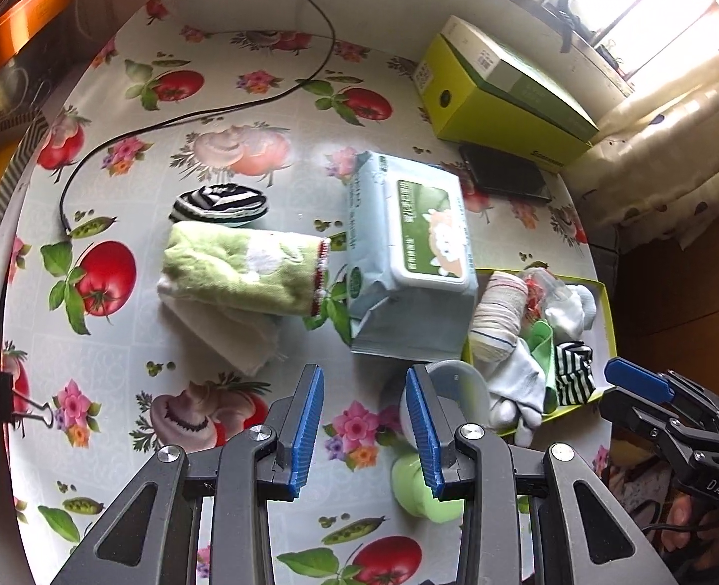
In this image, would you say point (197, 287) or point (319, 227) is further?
point (319, 227)

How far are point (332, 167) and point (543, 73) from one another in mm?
370

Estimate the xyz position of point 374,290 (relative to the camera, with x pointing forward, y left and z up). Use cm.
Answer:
(21.3, -1.0, 0.2)

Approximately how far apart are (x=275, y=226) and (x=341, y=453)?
7.78 inches

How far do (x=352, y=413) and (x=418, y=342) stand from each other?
0.253ft

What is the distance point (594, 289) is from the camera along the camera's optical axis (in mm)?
359

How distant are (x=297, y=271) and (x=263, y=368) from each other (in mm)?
87

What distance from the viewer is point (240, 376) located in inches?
8.49

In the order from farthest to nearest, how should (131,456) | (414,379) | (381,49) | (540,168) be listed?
(540,168) → (381,49) → (131,456) → (414,379)

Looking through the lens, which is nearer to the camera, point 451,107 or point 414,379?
point 414,379

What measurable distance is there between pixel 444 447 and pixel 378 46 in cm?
53.0

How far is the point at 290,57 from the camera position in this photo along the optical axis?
0.337m

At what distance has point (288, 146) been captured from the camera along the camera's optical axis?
0.942 feet

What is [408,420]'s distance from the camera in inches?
7.42

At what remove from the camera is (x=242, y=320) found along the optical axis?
0.670 feet

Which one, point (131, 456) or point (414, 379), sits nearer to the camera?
point (414, 379)

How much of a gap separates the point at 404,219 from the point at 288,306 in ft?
0.340

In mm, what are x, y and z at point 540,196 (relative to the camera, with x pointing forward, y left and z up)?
(386, -271, 144)

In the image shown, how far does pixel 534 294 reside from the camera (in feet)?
0.922

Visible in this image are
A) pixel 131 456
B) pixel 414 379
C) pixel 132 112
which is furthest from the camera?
pixel 132 112

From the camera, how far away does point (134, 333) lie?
0.197 m

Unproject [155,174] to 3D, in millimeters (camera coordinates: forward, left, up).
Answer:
(235, 199, 115)

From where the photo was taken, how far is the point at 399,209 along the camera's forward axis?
221 millimetres
